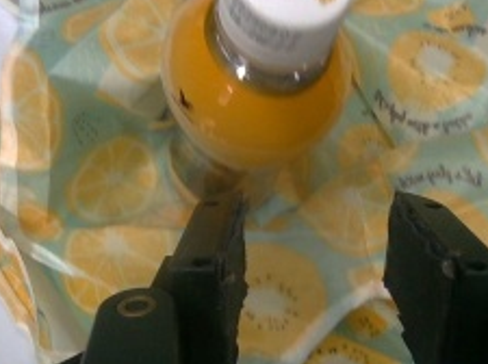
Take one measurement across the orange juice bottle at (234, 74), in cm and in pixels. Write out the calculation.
Real size ≈ 5.7 cm
Opposite edges: (163, 74), (350, 74)
Size in the image = 350 − 163 = 187 px
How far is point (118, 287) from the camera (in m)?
0.188
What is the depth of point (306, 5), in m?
0.104
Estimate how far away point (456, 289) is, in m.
0.073
